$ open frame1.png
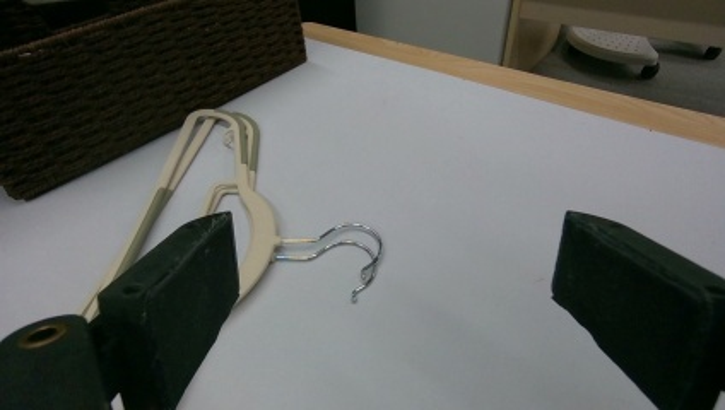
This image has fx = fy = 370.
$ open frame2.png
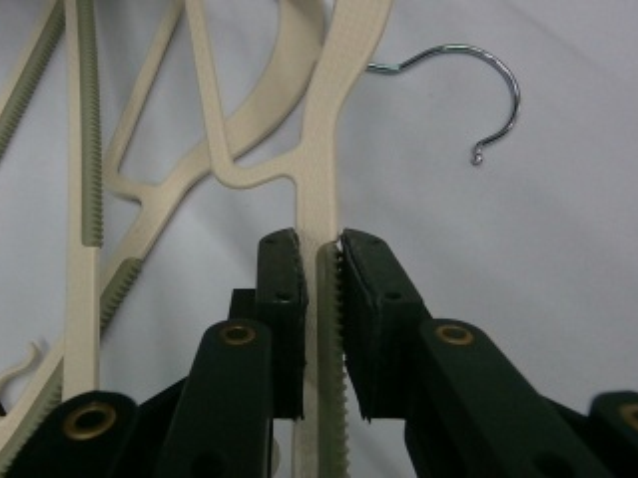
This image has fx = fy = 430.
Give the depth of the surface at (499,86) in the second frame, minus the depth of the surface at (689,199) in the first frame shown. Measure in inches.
-4.1 inches
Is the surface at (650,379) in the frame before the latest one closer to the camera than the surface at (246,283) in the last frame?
yes
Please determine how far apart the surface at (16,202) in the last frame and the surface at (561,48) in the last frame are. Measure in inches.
9.0 inches
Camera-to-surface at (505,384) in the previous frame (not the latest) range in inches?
8.0 inches
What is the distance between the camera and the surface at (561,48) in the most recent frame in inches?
7.3 inches
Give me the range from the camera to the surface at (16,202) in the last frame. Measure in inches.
6.3 inches
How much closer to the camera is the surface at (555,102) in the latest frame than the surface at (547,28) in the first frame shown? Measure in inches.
57.3 inches
